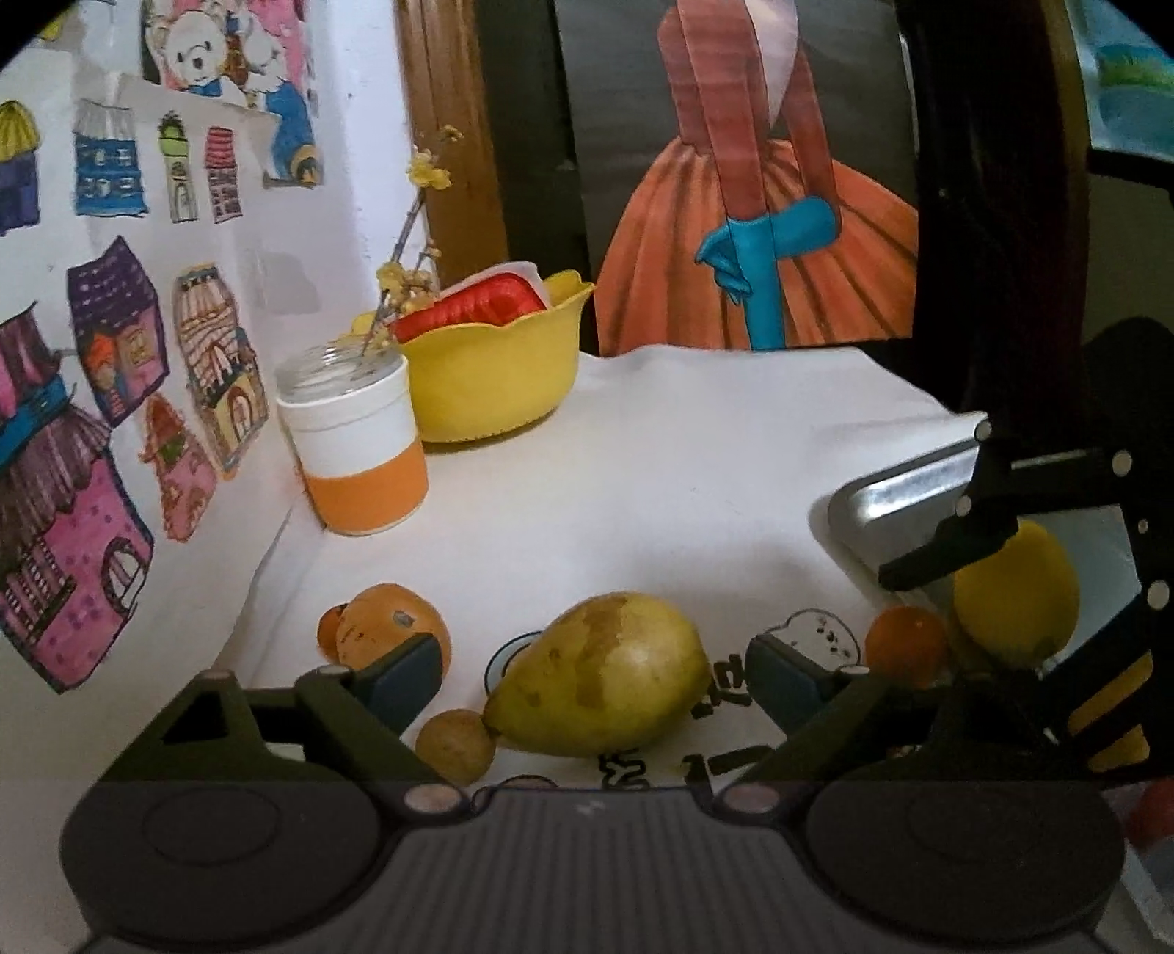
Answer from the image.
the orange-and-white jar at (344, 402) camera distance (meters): 0.268
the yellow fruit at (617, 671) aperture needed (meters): 0.048
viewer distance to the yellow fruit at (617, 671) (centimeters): 15.2
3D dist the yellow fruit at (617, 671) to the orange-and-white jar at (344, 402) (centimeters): 20.9
